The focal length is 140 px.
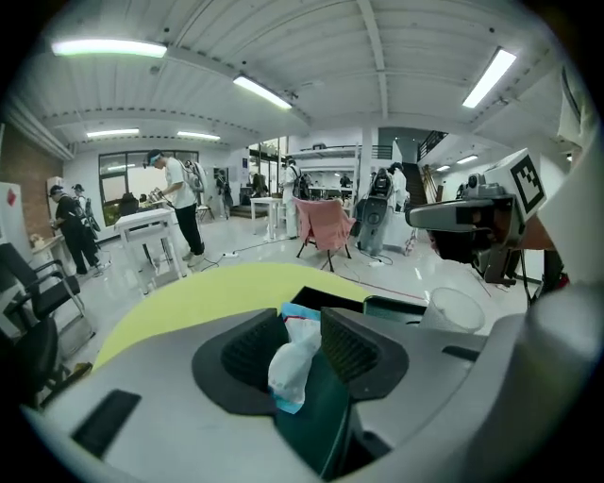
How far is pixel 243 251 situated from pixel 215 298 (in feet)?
6.984

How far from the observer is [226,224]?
3.940 metres

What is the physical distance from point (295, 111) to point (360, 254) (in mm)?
3704

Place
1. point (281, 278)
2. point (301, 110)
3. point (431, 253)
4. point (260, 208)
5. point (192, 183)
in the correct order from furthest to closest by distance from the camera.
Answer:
1. point (260, 208)
2. point (301, 110)
3. point (431, 253)
4. point (192, 183)
5. point (281, 278)

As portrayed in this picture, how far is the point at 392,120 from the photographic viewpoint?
2.647 meters

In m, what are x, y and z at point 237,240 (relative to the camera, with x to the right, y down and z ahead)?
(-1.311, 0.015, 2.794)

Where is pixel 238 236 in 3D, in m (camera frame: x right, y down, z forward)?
(-1.402, -0.067, 3.035)

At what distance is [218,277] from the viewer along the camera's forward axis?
401 millimetres

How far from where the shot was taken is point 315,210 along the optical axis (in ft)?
5.116

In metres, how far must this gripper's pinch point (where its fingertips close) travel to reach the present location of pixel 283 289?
0.288

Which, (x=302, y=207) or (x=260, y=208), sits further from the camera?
(x=260, y=208)

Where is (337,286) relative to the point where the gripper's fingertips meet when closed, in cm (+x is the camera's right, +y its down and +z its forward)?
(9.7, 8.4, 29.1)

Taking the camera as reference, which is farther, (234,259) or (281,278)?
(234,259)

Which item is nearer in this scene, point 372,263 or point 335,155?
point 372,263

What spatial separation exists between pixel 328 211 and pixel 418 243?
304.7 cm

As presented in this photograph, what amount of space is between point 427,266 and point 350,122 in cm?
388.4

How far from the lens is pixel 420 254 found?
7.987 ft

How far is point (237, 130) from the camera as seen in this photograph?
3.789 m

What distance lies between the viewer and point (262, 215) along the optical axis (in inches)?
202.32

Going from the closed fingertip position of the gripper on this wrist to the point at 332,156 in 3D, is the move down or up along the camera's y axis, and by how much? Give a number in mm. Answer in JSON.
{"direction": "up", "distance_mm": 2391}

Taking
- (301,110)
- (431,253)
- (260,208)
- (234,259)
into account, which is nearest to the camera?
(234,259)

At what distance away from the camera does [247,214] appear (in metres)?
4.949

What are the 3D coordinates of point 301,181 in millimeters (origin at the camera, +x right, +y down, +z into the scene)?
(1, -1128, 2683)

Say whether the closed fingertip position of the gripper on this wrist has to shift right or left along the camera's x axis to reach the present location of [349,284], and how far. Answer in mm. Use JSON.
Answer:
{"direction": "right", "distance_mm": 139}

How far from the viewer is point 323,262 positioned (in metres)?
2.083

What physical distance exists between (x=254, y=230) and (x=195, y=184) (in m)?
1.742

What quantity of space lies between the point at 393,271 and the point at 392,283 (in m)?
0.355
